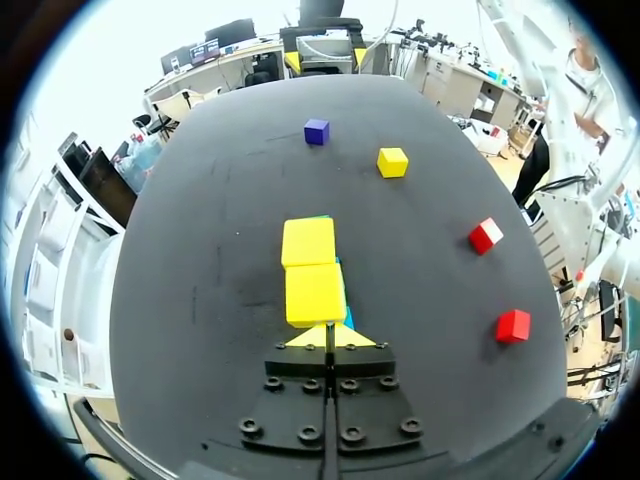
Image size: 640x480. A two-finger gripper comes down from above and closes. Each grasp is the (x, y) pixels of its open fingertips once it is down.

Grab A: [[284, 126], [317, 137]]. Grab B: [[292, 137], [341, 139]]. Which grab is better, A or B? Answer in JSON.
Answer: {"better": "B", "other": "finger_hits_object"}

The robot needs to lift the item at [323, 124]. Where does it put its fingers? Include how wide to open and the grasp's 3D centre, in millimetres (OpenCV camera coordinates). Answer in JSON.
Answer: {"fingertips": [[301, 134], [333, 139]], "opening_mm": 54, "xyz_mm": [-20, -173, 306]}

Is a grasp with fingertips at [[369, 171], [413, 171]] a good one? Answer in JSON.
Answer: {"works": true}

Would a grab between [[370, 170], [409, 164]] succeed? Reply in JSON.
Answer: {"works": true}

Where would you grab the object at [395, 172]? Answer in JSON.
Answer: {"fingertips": [[373, 168], [407, 167]]}

